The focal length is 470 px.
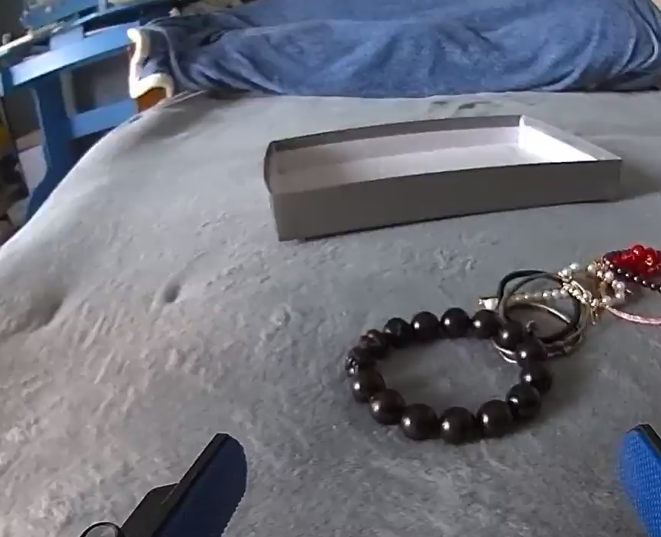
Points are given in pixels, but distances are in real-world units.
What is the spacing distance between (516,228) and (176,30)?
3.618ft

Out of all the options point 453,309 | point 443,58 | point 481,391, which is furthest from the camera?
point 443,58

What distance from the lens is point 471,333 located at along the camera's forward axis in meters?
0.221

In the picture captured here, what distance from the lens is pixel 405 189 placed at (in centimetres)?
32.6

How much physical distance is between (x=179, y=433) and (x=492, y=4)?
48.90 inches

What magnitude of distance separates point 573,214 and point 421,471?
0.264 m

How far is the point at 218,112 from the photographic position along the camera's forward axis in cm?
91.9

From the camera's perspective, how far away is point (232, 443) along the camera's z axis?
0.356 ft

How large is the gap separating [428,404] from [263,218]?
24.7 centimetres

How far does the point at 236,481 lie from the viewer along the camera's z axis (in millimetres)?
106

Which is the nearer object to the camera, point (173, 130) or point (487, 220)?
point (487, 220)

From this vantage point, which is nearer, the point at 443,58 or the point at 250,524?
the point at 250,524

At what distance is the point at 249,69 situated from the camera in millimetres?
1050

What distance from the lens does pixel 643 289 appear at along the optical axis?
233 mm

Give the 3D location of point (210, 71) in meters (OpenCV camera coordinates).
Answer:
(-0.306, -0.470, 1.037)

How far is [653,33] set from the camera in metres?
0.872

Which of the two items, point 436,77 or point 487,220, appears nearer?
point 487,220

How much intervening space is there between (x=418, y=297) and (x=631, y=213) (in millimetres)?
218

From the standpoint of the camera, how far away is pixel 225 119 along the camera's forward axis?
0.843m

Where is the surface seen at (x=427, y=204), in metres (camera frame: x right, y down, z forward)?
(0.070, -0.047, 0.335)

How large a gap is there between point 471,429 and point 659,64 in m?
1.182

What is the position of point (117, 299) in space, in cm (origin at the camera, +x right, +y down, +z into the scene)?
(-15.1, 1.8, 30.5)

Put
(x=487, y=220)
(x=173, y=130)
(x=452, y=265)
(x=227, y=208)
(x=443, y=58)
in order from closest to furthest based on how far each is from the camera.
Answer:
(x=452, y=265) < (x=487, y=220) < (x=227, y=208) < (x=173, y=130) < (x=443, y=58)
